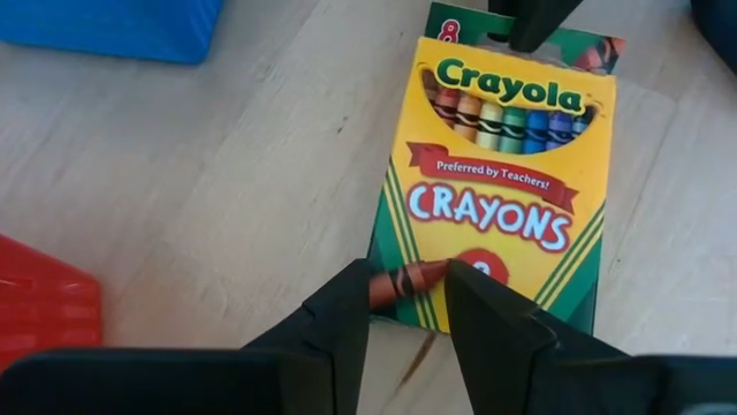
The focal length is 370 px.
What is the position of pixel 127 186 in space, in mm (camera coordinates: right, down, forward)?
(-89, -9, 135)

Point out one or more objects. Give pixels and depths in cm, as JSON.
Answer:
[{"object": "reddish-brown crayon", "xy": [405, 280], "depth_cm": 11.0}, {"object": "yellow-and-green crayon box", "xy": [501, 186], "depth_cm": 11.7}]

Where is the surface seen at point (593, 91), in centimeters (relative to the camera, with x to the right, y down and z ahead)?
(7.5, -4.0, 12.5)

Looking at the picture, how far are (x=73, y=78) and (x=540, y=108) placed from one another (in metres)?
0.178

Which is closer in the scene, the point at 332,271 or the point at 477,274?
the point at 477,274

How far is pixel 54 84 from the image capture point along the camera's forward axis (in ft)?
0.481

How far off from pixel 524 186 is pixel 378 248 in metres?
0.050

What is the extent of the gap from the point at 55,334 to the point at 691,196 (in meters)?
0.202

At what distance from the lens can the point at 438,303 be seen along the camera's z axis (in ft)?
0.359

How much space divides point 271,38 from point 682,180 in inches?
6.35

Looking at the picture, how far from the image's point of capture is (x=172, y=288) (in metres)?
0.126

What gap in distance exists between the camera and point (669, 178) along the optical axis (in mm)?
130

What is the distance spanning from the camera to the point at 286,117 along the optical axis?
14.0 cm

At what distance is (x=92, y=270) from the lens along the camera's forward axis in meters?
0.128

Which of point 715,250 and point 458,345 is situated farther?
point 715,250

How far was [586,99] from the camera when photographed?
4.88 inches

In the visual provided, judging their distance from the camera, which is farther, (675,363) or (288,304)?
(288,304)

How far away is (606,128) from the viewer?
0.122 m
